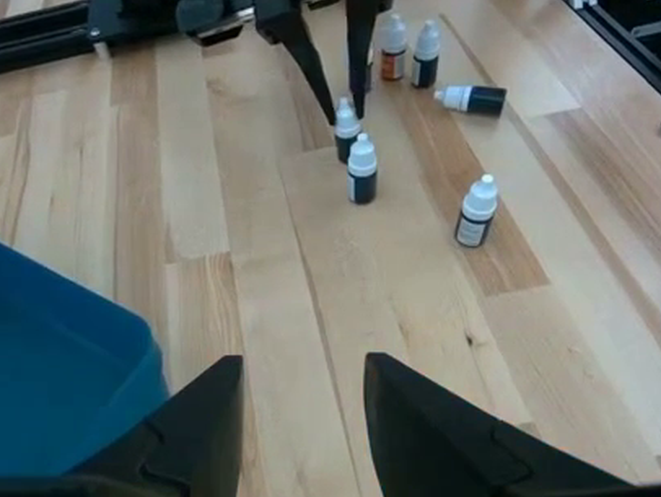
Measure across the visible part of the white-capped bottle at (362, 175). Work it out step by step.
Physical size ≈ 4.7 cm
Edge pixels: (362, 132), (362, 204)
Apparent size = 204 - 132 = 72 px
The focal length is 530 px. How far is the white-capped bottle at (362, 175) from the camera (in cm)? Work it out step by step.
Distance = focal length * physical size / apparent size = 530 * 4.7 / 72 = 34.6 cm
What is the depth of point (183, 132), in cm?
42.8
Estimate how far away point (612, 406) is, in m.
0.252
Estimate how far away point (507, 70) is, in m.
0.411
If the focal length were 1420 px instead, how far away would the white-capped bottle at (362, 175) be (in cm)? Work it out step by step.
Distance = focal length * physical size / apparent size = 1420 * 4.7 / 72 = 92.7 cm
